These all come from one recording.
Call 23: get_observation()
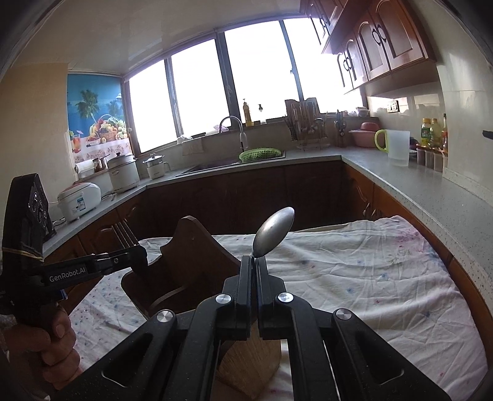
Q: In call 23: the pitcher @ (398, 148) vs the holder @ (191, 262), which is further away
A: the pitcher
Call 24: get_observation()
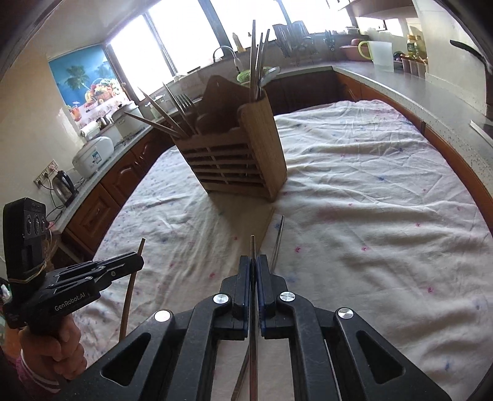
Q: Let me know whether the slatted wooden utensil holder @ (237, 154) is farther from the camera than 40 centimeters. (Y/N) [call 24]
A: N
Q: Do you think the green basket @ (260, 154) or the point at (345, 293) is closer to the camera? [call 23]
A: the point at (345, 293)
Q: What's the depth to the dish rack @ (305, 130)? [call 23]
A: ~125 centimeters
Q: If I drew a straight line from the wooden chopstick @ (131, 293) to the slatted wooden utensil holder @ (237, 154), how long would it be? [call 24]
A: ~25 centimeters
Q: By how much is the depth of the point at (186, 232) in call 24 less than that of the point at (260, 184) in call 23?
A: 83 centimeters
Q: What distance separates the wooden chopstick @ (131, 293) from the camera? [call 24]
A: ~22 centimeters
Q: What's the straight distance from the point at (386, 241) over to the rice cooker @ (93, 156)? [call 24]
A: ~142 centimeters
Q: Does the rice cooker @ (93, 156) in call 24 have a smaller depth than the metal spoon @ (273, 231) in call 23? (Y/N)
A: N
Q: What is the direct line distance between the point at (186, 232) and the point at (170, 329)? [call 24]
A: ~23 centimeters
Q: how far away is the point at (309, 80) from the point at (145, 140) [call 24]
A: ~118 centimeters
